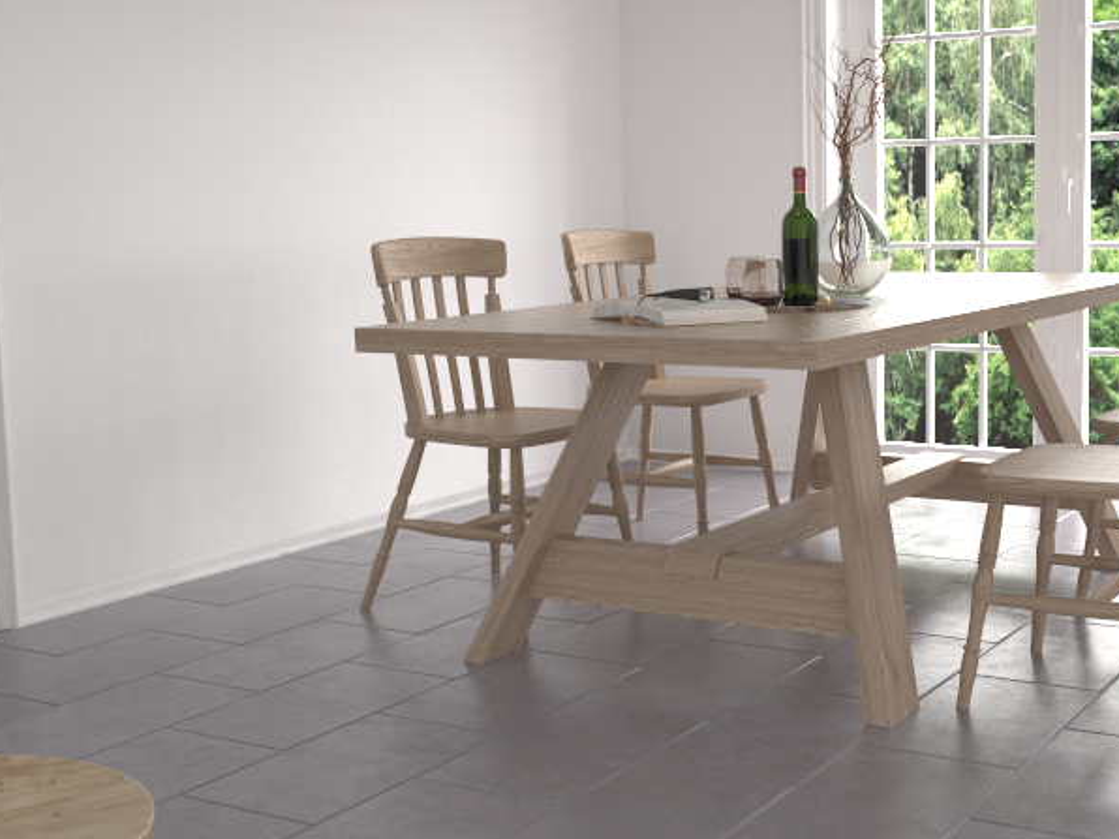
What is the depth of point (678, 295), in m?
3.28
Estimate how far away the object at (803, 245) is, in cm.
369.1
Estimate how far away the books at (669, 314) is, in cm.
330.0
